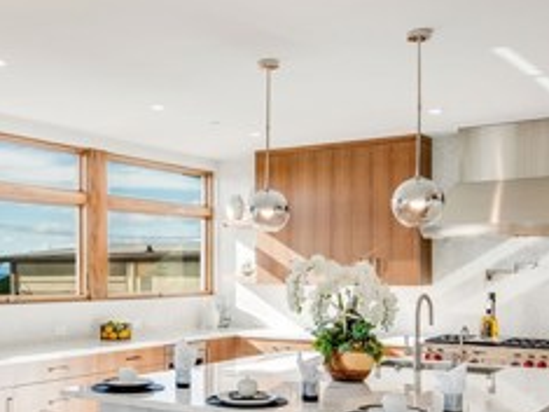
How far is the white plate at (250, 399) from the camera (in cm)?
335.2
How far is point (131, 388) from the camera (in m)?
3.703
